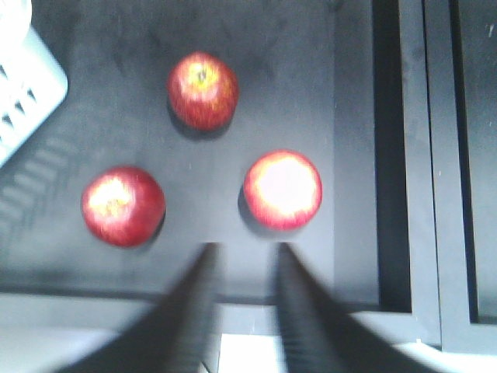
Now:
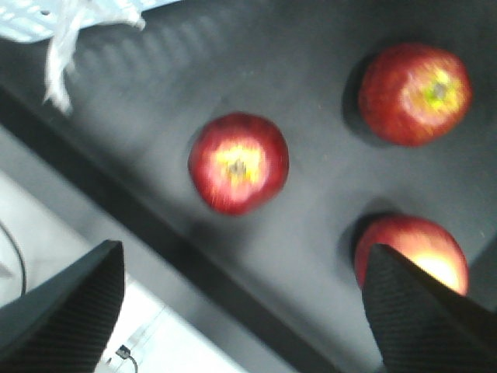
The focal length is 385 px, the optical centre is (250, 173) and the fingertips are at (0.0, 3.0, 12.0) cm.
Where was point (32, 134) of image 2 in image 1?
out of view
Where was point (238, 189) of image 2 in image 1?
[120, 214]
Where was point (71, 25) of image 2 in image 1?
out of view
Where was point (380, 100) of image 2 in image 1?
[179, 105]
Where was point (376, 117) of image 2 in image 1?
[187, 117]
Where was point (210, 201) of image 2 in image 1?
[110, 237]
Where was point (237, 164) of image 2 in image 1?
[110, 199]
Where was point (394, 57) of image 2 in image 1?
[169, 77]
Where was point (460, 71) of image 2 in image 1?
[202, 56]
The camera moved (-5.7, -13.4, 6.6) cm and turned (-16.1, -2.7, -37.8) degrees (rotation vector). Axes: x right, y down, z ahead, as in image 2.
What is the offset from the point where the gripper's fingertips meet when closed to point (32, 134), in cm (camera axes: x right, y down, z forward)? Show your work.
Same point in image 1: out of view, so can't triangulate
Estimated depth ~ 30.6 cm
Right of the camera ~ -17.2 cm
Down from the camera ~ -3.0 cm
From the fingertips = (right, down, depth) - fingertips = (-17.2, -3.0, 30.6) - (0.0, 3.0, 12.0) = (-17.2, -6.0, 18.6) cm
Between the fingers? no
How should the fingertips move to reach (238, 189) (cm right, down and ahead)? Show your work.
Same point in image 1: (120, 214)
Lens distortion: small
Corrected for the turn = (120, 214) rotated by (16.1, 2.7, 37.8) degrees = (172, 27)
Disparity in y = 27 - 189 = -162 px
Pixels from centre = 27 - 173 = -146 px
Depth = (focal length * move down - pixels from centre * move ahead) / disparity = (385 * (-13.4) - (-146) * 6.6) / (-162) = (-5159 - (-963.6)) / (-162) = -4195.4 / (-162) = 25.9 cm
Right of the camera = (x - centre x) * depth / focal length = (238 - 250) * 25.9 / 385 = -0.8 cm
Down from the camera = (y - centre y) * depth / focal length = (189 - 173) * 25.9 / 385 = 1.1 cm
From the fingertips = (right, down, depth) - fingertips = (-0.8, 1.1, 25.9) - (0.0, 3.0, 12.0) = (-0.8, -1.9, 13.9) cm
Between the fingers? no
